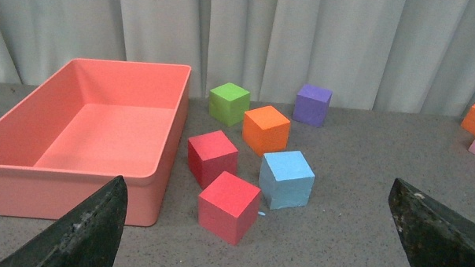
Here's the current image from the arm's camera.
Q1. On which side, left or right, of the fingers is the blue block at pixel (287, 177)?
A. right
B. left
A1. A

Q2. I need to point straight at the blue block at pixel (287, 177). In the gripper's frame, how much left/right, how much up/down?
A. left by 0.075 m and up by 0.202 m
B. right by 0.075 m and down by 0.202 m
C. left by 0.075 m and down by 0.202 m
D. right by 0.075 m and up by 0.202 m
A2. B

